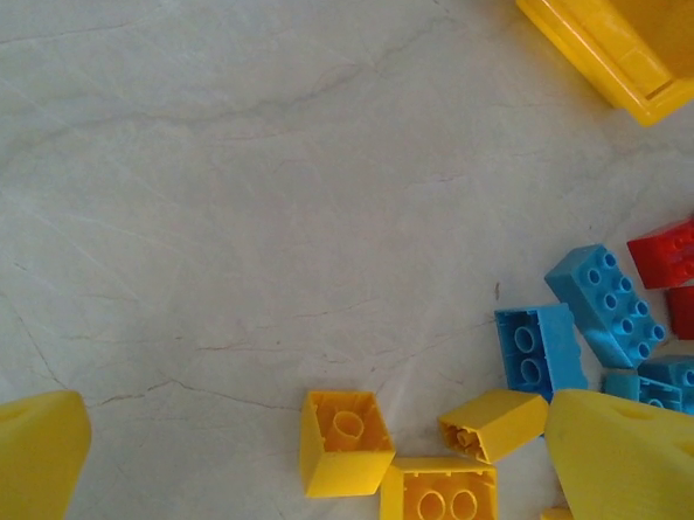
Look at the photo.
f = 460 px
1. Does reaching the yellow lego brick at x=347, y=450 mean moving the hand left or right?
right
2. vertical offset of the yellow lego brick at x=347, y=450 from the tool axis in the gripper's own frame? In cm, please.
9 cm down
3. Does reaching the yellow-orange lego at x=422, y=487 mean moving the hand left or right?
right
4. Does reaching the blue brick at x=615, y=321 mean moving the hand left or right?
right
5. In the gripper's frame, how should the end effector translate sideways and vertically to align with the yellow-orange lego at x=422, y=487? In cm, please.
5 cm to the right; 11 cm down
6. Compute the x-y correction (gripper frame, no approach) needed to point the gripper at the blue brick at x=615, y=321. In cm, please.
16 cm to the right; 7 cm down
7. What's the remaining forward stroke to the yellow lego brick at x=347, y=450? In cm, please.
about 6 cm
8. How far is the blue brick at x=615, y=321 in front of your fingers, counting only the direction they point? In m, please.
about 0.13 m
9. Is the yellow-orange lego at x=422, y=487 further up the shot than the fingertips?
no
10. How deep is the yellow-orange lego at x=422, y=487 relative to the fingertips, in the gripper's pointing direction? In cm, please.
about 6 cm
